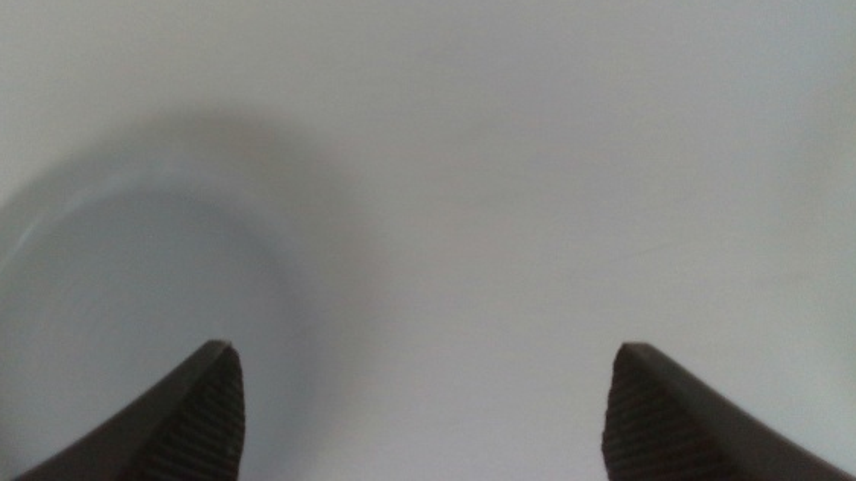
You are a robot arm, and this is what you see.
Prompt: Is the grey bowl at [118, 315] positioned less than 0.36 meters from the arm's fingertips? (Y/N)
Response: Y.

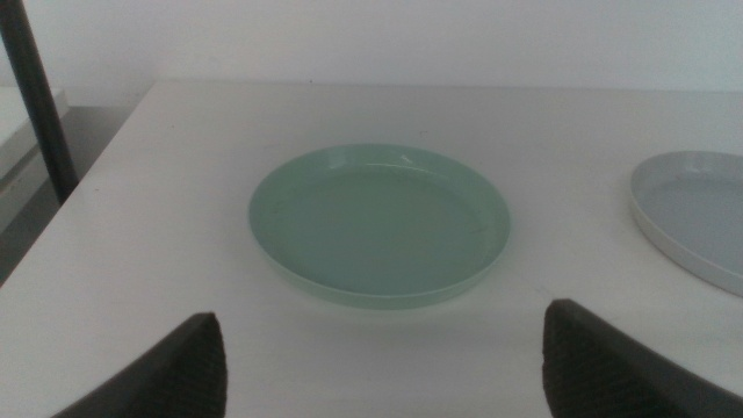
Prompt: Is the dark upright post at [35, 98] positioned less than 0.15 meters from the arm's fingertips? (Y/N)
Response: N.

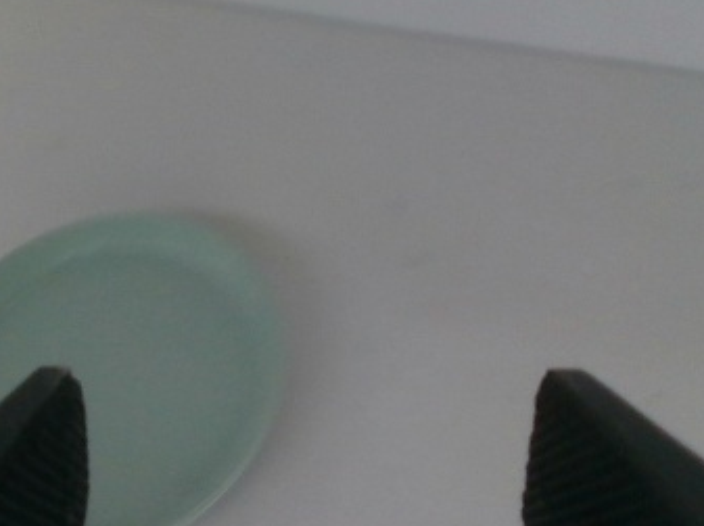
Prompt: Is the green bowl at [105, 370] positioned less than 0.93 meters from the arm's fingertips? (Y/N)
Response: Y.

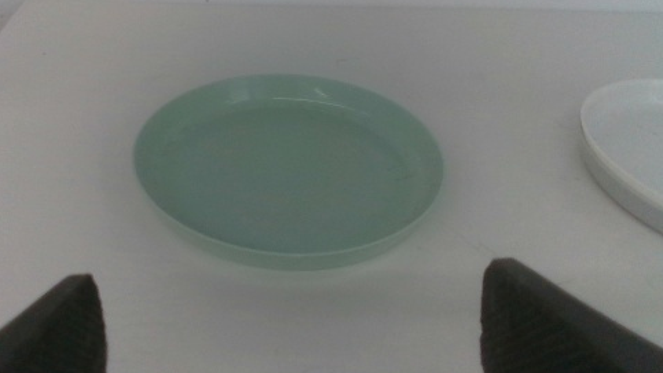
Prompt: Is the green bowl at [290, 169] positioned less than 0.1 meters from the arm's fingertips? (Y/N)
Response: N.

